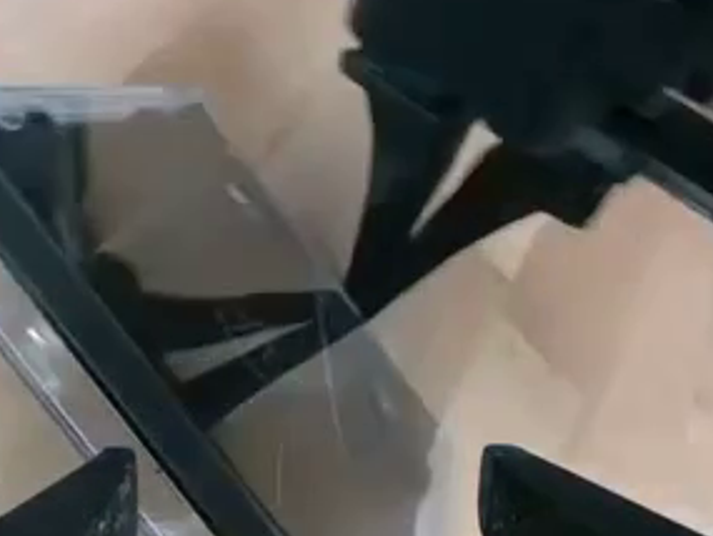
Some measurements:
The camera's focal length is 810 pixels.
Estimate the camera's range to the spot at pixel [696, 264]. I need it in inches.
Looks like 15.3 inches.
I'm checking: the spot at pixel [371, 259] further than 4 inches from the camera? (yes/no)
yes
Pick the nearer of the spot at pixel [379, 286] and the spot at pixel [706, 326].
Should be the spot at pixel [379, 286].
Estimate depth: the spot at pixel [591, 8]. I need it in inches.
Somewhere near 5.5 inches.
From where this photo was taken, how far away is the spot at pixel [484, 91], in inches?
It's about 6.0 inches away.
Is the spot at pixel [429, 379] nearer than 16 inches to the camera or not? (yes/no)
yes
